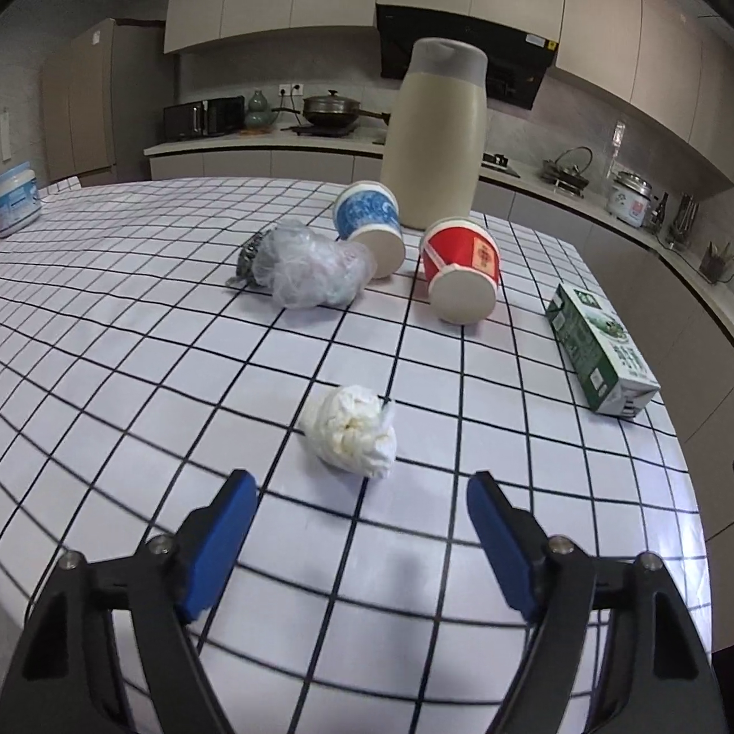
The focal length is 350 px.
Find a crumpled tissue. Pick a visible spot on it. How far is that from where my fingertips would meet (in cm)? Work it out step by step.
Where the fingertips would meet: at (355, 476), depth: about 13.1 cm
Crumpled tissue: at (350, 430), depth: about 15.0 cm
Ahead = object depth - fingertip depth = 15.0 - 13.1 = 1.9 cm
Right of the fingertips: about -0.2 cm
Down from the fingertips: about -1.6 cm
Total distance = sqrt(ahead^2 + right^2 + down^2) = sqrt(1.9^2 + (-0.2)^2 + (-1.6)^2) = 2.5 cm
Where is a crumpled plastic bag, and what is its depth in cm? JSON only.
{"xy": [310, 271], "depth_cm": 21.6}
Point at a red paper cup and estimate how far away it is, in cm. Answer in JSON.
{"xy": [461, 271], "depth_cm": 22.7}
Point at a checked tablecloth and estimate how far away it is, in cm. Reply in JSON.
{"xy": [84, 361], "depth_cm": 19.8}
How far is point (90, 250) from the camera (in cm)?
32.3
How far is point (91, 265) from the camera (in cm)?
29.5
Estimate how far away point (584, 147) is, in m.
1.25
